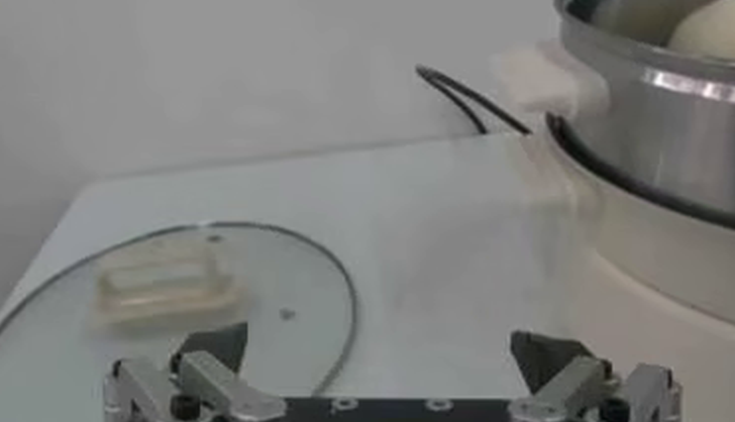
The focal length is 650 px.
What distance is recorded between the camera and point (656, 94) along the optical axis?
290 mm

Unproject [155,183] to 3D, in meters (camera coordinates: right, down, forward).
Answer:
(-0.235, -0.031, 0.713)

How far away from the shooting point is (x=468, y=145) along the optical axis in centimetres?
72.2

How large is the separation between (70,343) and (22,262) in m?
0.362

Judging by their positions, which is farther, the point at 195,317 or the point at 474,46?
the point at 474,46

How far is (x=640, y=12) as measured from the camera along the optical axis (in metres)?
0.446

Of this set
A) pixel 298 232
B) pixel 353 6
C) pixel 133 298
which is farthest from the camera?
pixel 353 6

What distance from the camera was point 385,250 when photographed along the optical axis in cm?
56.8

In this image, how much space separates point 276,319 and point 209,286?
0.185 feet

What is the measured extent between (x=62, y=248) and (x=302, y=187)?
240 millimetres

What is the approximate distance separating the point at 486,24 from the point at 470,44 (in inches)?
1.01

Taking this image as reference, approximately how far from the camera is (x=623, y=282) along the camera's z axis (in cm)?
35.7

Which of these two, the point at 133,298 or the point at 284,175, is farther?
the point at 284,175

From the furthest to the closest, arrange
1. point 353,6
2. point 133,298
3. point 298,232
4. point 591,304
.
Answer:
point 353,6 → point 298,232 → point 133,298 → point 591,304

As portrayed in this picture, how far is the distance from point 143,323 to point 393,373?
0.637 ft

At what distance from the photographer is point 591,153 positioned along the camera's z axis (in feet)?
1.128

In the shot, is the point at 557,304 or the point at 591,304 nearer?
the point at 591,304

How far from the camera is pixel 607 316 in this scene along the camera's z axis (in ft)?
1.238

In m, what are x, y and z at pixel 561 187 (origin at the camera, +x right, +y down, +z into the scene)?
(0.105, -0.013, 0.356)

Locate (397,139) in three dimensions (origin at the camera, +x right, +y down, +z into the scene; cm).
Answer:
(3.3, -8.1, 73.7)

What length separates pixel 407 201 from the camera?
636 millimetres

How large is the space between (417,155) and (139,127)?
12.09 inches

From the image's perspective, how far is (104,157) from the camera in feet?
2.379
